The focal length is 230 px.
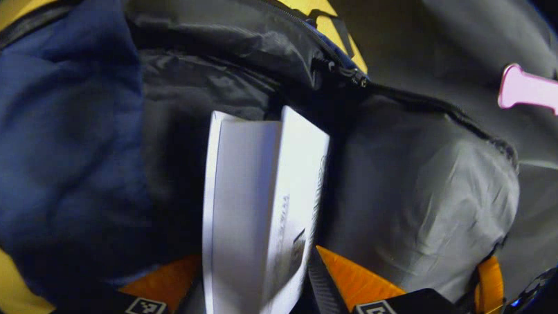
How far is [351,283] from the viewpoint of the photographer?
0.289ft

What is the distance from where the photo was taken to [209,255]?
86 mm

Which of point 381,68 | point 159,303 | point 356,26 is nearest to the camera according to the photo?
point 159,303

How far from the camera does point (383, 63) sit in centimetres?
45.2

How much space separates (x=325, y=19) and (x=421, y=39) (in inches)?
7.89

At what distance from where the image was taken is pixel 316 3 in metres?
0.283

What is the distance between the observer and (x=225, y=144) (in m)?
0.082

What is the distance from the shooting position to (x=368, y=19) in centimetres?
31.9

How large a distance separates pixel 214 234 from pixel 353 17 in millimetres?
465

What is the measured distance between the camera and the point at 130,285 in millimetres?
67

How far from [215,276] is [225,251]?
0.020 meters

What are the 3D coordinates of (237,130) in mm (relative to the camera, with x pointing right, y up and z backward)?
(-16, 11, -80)

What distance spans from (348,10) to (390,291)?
1.530 ft

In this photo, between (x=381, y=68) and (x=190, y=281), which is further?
(x=381, y=68)

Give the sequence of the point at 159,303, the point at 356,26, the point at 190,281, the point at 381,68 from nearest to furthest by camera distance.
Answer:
the point at 159,303, the point at 190,281, the point at 356,26, the point at 381,68

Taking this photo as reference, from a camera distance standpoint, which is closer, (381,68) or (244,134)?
(244,134)

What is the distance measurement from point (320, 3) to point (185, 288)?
452 millimetres

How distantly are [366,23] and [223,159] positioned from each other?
44.3 cm

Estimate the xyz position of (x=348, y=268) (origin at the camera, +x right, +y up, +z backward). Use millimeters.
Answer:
(41, -72, -107)

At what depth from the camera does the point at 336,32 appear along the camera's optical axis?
344mm

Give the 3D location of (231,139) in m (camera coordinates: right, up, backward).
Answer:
(-0.018, 0.008, -0.081)

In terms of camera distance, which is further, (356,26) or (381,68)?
(381,68)

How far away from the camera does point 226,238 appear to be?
83 mm
